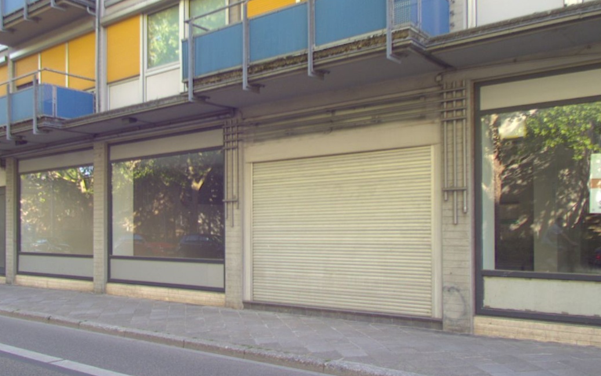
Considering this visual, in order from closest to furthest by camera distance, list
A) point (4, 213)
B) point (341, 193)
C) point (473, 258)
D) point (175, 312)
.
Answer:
point (473, 258) → point (341, 193) → point (175, 312) → point (4, 213)

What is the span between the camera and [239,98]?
9.74 meters

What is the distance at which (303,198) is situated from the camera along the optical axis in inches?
385

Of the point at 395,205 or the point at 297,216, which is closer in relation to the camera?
the point at 395,205

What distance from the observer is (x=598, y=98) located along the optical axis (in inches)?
297

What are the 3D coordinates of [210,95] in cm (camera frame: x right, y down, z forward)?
(-148, -146, 939)

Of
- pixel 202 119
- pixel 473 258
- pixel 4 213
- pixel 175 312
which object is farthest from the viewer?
pixel 4 213

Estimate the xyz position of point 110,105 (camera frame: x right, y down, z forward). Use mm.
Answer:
(-4278, -1822, 12729)

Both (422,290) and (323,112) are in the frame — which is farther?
(323,112)

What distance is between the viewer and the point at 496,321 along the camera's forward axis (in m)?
7.99

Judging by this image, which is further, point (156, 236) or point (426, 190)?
point (156, 236)

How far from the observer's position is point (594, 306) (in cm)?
749

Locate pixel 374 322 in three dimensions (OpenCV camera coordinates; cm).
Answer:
(110, 198, 893)

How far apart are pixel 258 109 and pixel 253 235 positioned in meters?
2.17

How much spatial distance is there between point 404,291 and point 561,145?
583cm

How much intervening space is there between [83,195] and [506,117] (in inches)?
489

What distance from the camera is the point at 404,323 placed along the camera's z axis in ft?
28.4

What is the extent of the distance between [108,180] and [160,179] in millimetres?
6736

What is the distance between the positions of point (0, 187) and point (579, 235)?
49.3ft

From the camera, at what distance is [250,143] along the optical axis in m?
10.4

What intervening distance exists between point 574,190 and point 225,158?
8.34m

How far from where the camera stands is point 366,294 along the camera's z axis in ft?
29.9

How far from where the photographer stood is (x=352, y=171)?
30.7ft
